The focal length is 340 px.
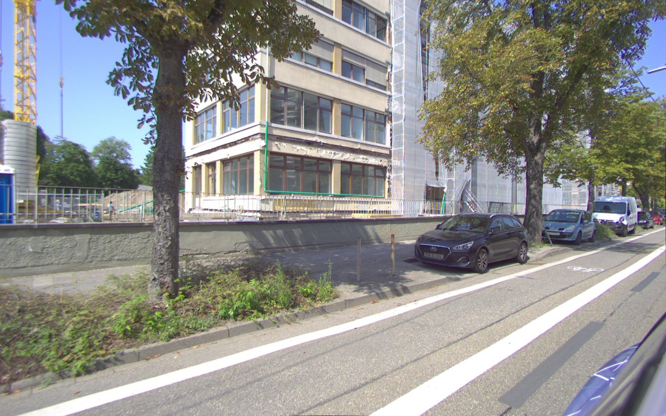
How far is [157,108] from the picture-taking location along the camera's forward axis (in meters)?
4.69

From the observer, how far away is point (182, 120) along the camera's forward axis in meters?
4.82

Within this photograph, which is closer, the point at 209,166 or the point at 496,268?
the point at 496,268

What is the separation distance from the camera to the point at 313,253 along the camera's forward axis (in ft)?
34.3

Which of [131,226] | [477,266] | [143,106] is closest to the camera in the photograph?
[143,106]

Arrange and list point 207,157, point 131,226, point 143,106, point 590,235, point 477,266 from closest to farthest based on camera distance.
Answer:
point 143,106 → point 477,266 → point 590,235 → point 131,226 → point 207,157

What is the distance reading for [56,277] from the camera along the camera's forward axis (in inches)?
261

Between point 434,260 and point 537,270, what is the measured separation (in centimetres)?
251

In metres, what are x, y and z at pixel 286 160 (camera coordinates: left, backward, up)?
(2.91, -23.98, 2.93)

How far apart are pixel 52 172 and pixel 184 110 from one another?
7790 centimetres

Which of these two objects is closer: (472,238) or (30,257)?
(30,257)

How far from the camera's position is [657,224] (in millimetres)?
29674

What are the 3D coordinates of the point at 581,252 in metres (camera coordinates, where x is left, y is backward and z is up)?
(-9.30, -12.67, -1.71)

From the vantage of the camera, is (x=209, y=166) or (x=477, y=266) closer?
(x=477, y=266)

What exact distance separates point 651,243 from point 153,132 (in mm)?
20111

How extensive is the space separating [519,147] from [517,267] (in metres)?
7.21

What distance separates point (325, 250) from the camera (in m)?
11.0

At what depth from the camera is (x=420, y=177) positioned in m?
31.2

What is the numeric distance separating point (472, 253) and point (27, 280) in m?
9.40

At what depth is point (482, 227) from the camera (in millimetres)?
9383

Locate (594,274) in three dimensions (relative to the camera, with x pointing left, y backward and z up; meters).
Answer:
(-6.25, -8.10, -1.58)

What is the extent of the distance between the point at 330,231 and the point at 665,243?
50.2 feet

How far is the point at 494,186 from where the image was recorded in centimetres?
3697
